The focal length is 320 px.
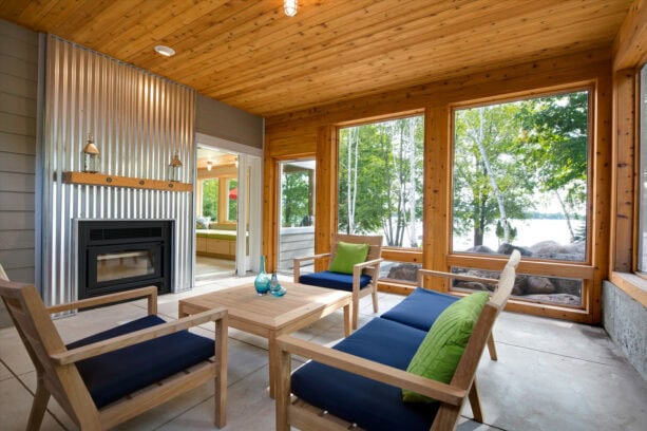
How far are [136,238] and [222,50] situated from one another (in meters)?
2.38

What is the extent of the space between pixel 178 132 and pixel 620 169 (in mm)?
4895

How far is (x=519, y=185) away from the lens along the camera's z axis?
3604 mm

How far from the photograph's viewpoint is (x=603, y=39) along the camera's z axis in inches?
118

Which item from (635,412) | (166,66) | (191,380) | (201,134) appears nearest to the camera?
(191,380)

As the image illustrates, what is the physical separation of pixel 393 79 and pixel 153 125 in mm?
3051

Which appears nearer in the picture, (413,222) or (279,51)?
(279,51)

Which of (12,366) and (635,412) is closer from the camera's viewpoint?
(635,412)

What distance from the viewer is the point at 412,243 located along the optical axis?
432 centimetres

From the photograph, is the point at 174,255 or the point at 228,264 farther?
the point at 228,264

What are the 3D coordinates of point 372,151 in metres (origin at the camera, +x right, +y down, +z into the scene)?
(0.72, -0.95, 4.68)

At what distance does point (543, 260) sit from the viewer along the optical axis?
3.47 m

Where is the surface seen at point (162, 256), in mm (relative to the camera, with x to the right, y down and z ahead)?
(-2104, 529, 4109)

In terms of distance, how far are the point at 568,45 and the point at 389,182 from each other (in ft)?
7.71

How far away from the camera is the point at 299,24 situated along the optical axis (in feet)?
9.29

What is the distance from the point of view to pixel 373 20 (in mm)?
2760

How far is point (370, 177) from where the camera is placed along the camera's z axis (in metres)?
4.65

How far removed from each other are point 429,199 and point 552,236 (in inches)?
54.1

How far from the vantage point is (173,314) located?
3324 millimetres

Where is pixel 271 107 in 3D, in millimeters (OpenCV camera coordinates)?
(-833, -1742, 5078)

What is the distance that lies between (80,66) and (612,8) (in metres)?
4.89

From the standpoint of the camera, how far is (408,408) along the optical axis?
109cm

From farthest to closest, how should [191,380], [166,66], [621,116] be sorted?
[166,66], [621,116], [191,380]
